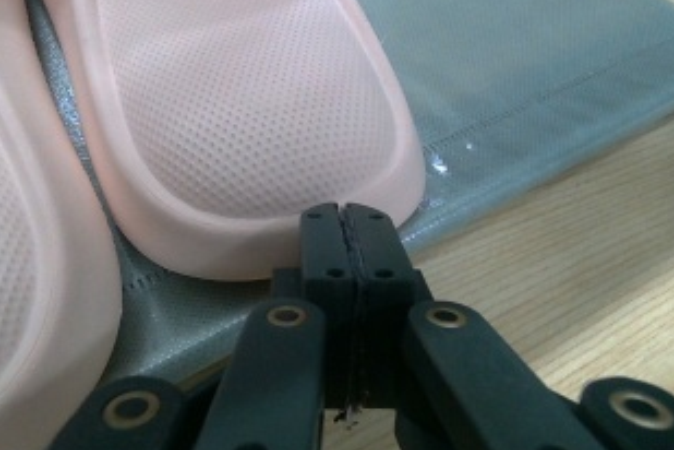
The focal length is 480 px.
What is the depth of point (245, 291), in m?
0.119
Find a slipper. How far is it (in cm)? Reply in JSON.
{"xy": [247, 123], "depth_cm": 11.5}
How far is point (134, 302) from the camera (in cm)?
11.7
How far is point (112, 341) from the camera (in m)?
0.100
